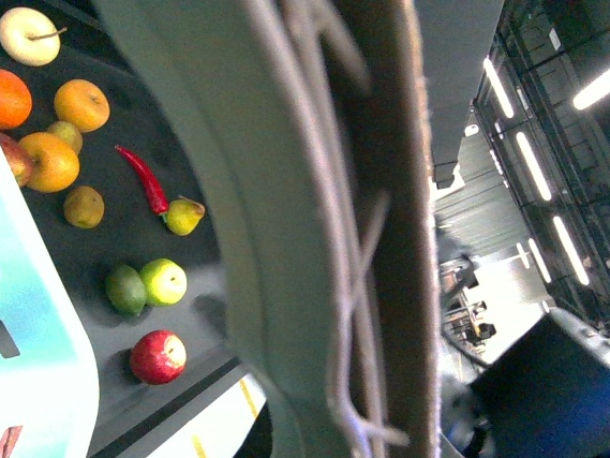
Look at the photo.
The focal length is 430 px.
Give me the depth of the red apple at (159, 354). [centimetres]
Approximately 60.0cm.
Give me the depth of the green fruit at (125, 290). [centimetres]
Approximately 61.5cm.
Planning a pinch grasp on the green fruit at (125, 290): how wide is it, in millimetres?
About 52mm.
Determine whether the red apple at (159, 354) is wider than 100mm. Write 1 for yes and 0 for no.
0
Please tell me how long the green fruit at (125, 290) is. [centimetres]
close to 7.6cm
